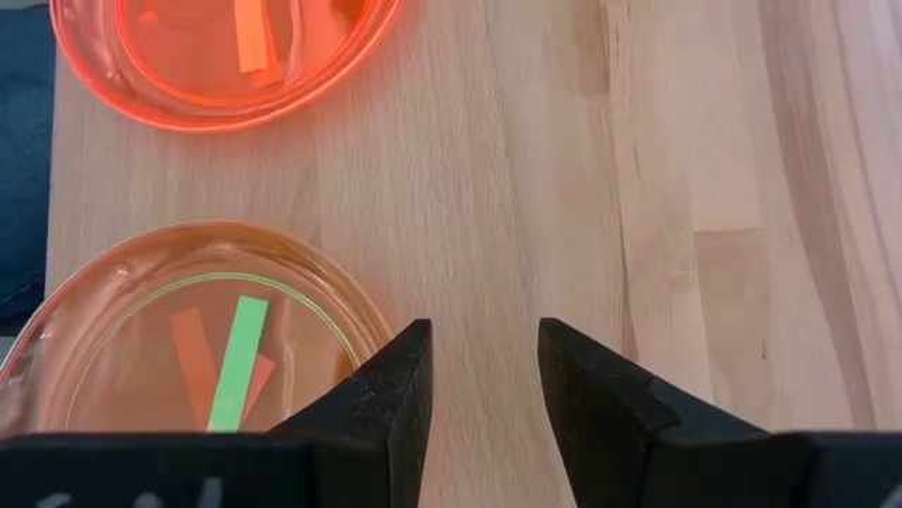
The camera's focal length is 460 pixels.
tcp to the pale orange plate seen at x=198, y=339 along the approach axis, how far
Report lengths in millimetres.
53
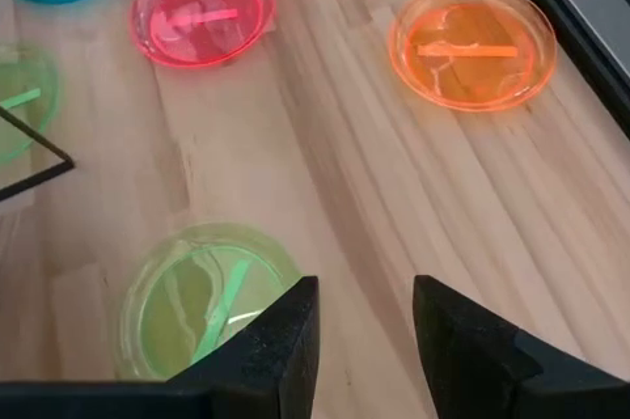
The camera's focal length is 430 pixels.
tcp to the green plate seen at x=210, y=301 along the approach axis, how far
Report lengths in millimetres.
210
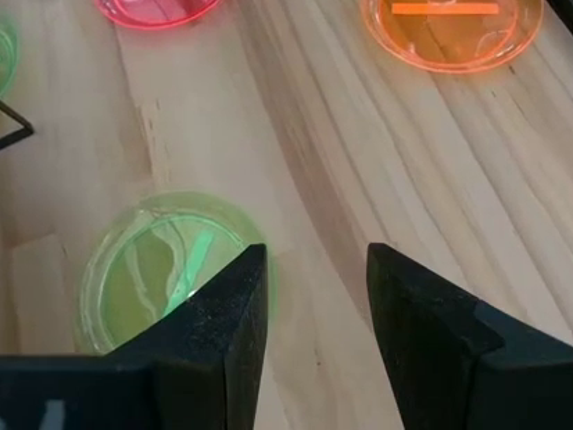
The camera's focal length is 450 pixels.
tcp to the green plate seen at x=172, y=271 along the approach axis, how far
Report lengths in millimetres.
214
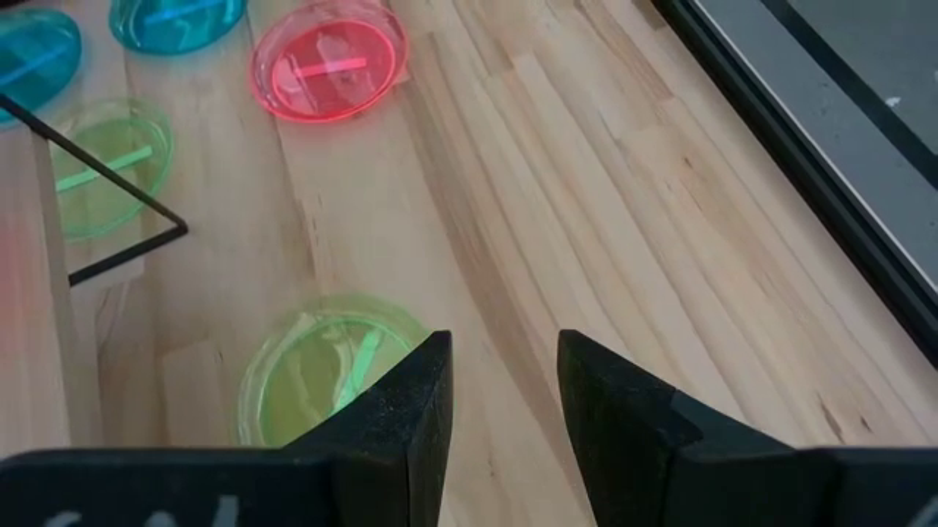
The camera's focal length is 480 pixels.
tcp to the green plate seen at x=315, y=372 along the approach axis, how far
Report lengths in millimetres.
211
